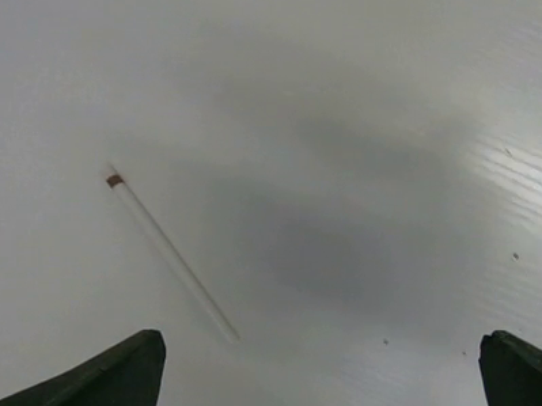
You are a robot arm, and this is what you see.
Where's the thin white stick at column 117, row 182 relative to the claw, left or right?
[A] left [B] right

A

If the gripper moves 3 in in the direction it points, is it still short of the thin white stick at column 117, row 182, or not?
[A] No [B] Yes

B

